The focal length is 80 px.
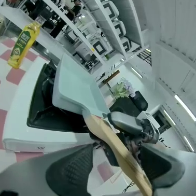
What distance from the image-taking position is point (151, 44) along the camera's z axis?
1800 mm

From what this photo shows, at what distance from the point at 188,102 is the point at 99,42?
364.4cm

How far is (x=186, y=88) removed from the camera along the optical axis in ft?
5.241

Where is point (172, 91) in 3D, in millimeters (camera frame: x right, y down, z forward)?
(3365, -406, 2562)

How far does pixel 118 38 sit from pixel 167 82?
3224 mm

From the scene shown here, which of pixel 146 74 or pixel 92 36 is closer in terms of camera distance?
pixel 146 74

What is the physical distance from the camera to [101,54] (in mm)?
1420

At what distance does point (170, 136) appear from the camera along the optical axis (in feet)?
11.279

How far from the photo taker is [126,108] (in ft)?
3.433

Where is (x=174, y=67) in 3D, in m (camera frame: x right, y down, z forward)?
(2.442, -1.136, 1.788)

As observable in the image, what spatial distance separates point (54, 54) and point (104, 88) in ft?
12.263

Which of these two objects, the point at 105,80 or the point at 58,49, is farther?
the point at 105,80

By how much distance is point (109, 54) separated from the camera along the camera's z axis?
1.837 meters

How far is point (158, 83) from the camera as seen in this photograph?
3.164 metres

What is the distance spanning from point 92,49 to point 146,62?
4.309m

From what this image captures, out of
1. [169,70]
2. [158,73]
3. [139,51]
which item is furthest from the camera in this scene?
[158,73]

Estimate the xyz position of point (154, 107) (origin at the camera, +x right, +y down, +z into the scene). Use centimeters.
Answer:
(324.7, 47.6, 372.3)

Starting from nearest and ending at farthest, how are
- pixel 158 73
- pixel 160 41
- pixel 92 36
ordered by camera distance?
pixel 160 41 → pixel 158 73 → pixel 92 36

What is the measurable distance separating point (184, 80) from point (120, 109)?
2.625 m

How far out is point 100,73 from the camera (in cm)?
198.2

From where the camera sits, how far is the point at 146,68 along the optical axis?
153.30 inches

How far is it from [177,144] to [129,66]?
6364 millimetres

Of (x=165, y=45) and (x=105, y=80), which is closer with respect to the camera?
(x=165, y=45)
